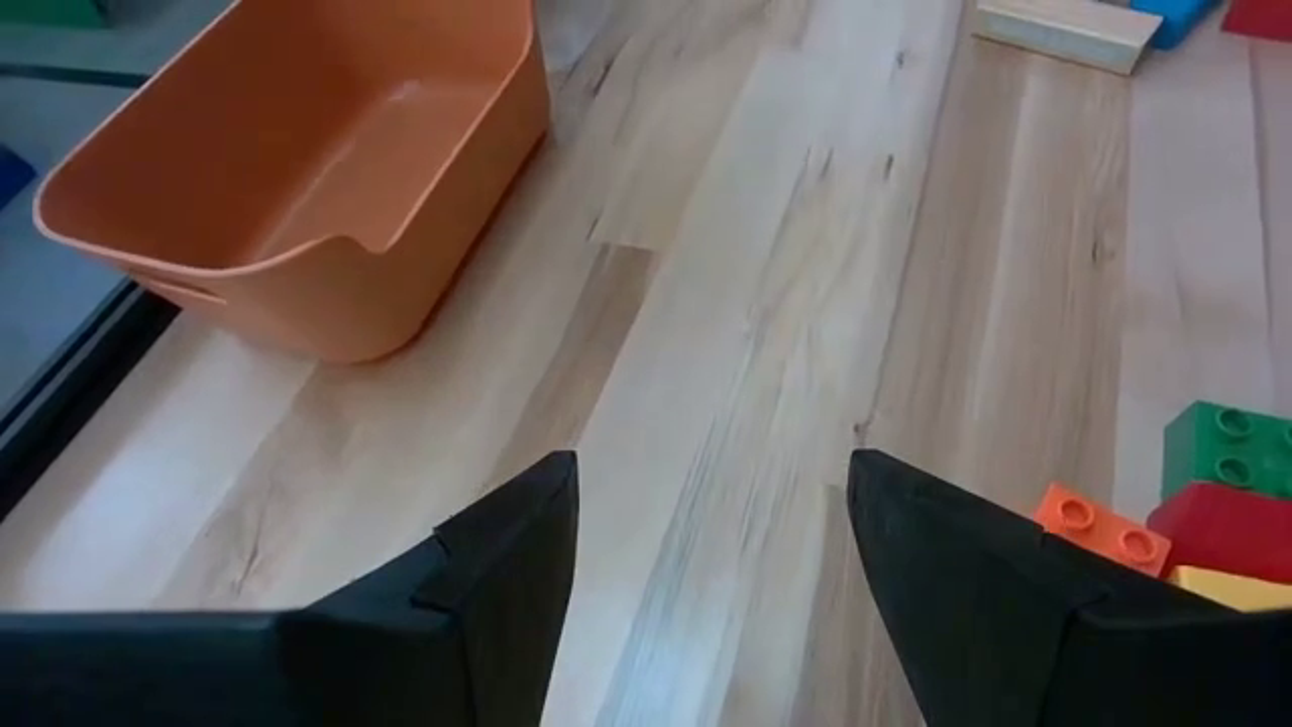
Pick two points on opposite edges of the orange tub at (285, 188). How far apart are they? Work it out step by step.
Real size: about 15.6 cm
Edge pixels: (184, 52), (475, 234)
Size in pixels = sqrt((475 - 184)^2 + (234 - 52)^2) = 343 px
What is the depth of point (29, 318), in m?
1.608
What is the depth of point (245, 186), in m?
0.322
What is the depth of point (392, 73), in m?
0.365
